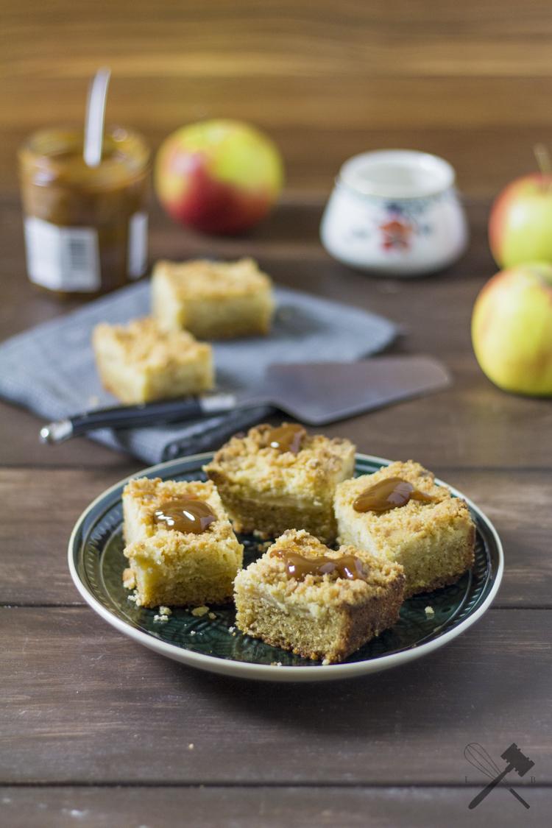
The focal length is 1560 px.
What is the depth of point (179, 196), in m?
1.021
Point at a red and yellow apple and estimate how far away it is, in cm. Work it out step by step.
Position in the image: (218, 177)
Edges: (154, 177), (282, 174)
Size in the image = sqrt((282 - 154)^2 + (177 - 174)^2) = 128 px
Actual size: about 8.3 cm
Distance from the camera = focal length * actual size / size in the image = 1560 * 8.3 / 128 = 101.2 cm
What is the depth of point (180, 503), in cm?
68.3
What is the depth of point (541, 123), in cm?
112.6
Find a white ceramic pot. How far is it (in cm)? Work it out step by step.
Position in the image: (394, 214)
Edges: (325, 211), (464, 216)
Size in the image = sqrt((464 - 325)^2 + (216 - 211)^2) = 139 px
Actual size: about 8.6 cm
Distance from the camera = focal length * actual size / size in the image = 1560 * 8.6 / 139 = 96.5 cm
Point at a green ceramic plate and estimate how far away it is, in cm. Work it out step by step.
Position in the image: (254, 653)
Edges: (72, 576), (476, 620)
Size in the image = sqrt((476 - 72)^2 + (620 - 576)^2) = 406 px
Actual size: about 17.1 cm
Distance from the camera = focal length * actual size / size in the image = 1560 * 17.1 / 406 = 65.7 cm
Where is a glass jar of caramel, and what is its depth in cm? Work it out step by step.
Position in the image: (84, 210)
Edges: (80, 131), (88, 293)
Size in the image = sqrt((88 - 80)^2 + (293 - 131)^2) = 162 px
Actual size: about 9.6 cm
Distance from the camera = focal length * actual size / size in the image = 1560 * 9.6 / 162 = 92.4 cm
